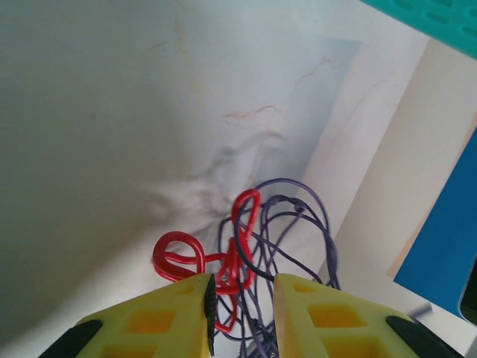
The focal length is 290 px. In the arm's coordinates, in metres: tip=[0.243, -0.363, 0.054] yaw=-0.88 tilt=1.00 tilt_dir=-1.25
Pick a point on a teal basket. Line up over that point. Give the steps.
Teal basket: pixel (448, 20)
Spot straight below the gripper: (177, 244)
Gap right in the picture ≈ 0.100 m
Gap up in the picture ≈ 0.057 m
Picture right, in the arm's axes = (cos(yaw), sin(yaw)) = (cos(-0.88), sin(-0.88)) = (0.637, -0.771)
Picture up, in the arm's axes = (-sin(yaw), cos(yaw)) = (0.771, 0.637)
Move = gap right · picture right + gap up · picture up = 0.100 · (0.637, -0.771) + 0.057 · (0.771, 0.637) = (0.108, -0.041) m
New position = tip + move = (0.243, -0.363) + (0.108, -0.041) = (0.351, -0.404) m
Distance to move = √(0.108² + (-0.041)²) = 0.116 m
Already lined up (within 0.02 m)? 0.116 ≥ 0.02, so no
